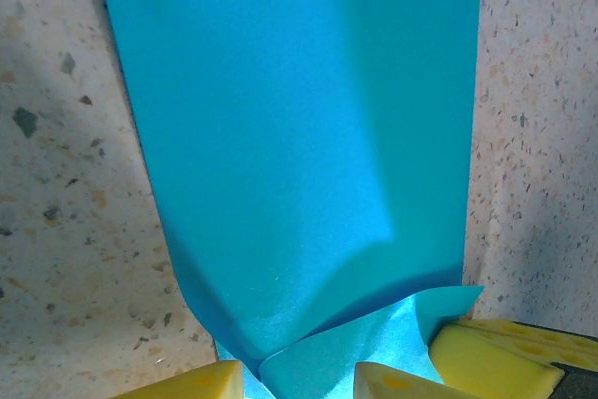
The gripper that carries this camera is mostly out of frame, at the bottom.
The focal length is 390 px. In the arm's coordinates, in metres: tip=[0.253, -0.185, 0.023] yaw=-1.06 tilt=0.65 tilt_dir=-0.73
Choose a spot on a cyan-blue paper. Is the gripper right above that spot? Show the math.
Cyan-blue paper: pixel (304, 125)
Spot straight below the gripper: (267, 356)
Offset right in the image ≈ 0.011 m
Offset up in the image ≈ 0.059 m
Image right, in the arm's axes = (cos(yaw), sin(yaw)) = (cos(-1.06), sin(-1.06)) = (0.489, -0.872)
Image up, in the arm's axes = (-sin(yaw), cos(yaw)) = (0.872, 0.489)
Move = offset right · image right + offset up · image up = 0.011 · (0.489, -0.872) + 0.059 · (0.872, 0.489) = (0.057, 0.019) m
Target = tip + move = (0.253, -0.185) + (0.057, 0.019) = (0.310, -0.166) m
Length of the move = √(0.057² + 0.019²) = 0.060 m
Lined up (within 0.02 m)? 0.060 ≥ 0.02, so no
